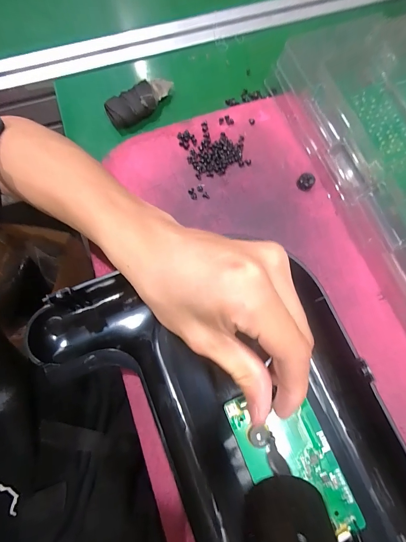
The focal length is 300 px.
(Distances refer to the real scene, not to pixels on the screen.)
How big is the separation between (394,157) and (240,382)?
238 millimetres

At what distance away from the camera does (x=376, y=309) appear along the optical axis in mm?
254

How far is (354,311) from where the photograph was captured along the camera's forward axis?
25.6cm

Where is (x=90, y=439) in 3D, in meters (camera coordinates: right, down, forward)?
(-0.142, 0.212, 0.380)

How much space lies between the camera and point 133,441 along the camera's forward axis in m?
0.423

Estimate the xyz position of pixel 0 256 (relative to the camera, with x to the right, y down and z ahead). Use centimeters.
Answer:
(-60.1, -4.4, 90.0)

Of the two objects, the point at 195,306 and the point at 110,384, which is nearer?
the point at 195,306

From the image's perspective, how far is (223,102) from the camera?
31.4 centimetres

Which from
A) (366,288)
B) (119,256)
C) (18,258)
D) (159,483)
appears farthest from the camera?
(18,258)

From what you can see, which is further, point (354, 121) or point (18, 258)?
point (18, 258)

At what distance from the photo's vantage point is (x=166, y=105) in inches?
12.53

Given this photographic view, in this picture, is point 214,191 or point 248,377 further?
point 214,191

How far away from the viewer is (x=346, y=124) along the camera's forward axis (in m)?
0.265

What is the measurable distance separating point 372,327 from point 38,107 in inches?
16.71

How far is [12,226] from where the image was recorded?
33.52 inches

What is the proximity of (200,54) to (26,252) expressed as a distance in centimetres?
81.8

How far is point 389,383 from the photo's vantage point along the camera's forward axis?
0.783 ft

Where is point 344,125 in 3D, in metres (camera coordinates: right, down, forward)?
(0.123, -0.126, 0.264)

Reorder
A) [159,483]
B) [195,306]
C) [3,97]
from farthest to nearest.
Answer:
[3,97]
[159,483]
[195,306]

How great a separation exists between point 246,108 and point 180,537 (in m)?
0.365

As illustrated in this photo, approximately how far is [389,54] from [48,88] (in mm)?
351

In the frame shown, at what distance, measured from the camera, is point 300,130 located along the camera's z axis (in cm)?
29.3

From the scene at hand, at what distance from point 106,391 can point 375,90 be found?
1.540ft
